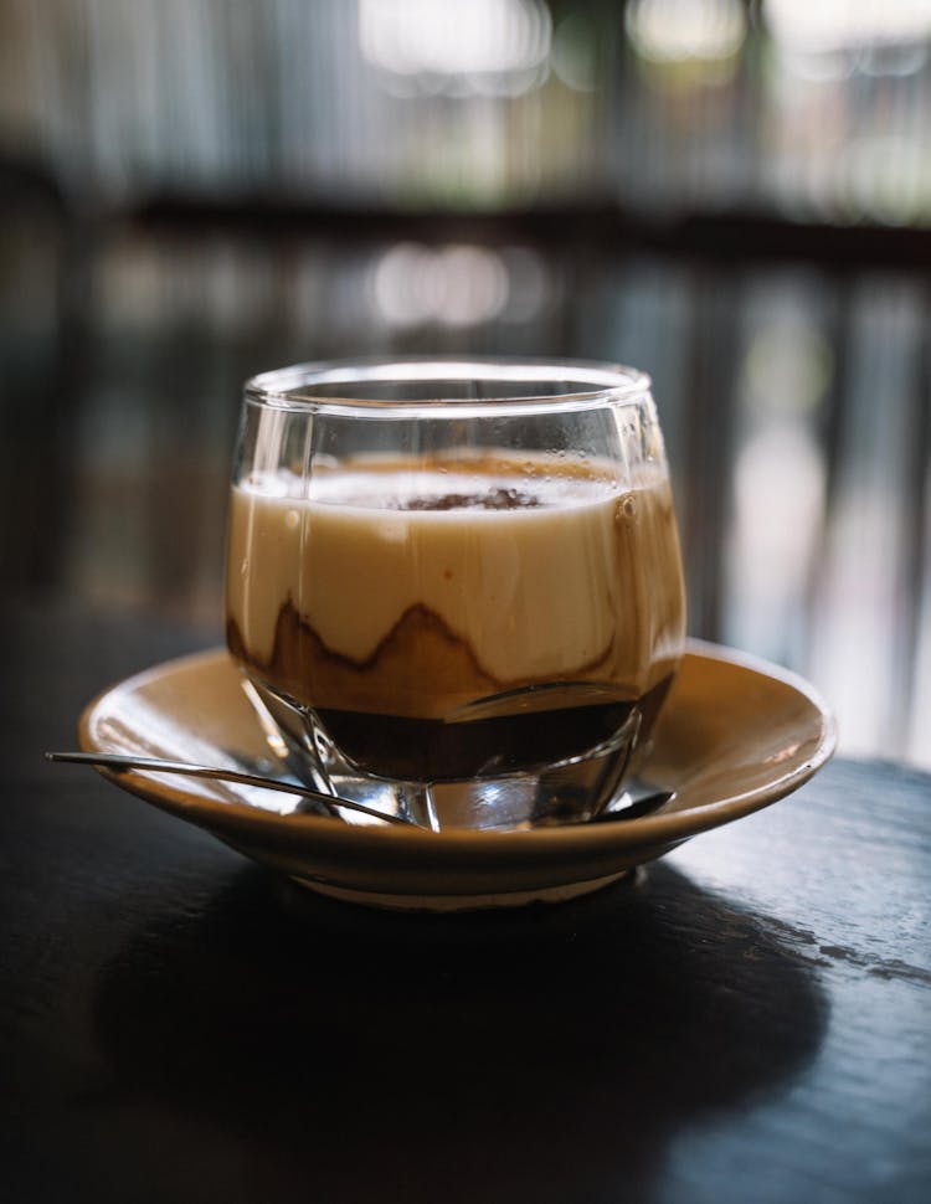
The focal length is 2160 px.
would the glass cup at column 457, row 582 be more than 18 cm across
Nope.

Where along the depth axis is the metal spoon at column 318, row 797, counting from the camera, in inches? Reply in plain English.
Seen from the camera, the metal spoon at column 318, row 797 lies at a depth of 14.5 in.

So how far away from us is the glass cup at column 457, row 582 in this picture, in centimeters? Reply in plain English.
The camera sees the glass cup at column 457, row 582 at a depth of 37.5 cm.

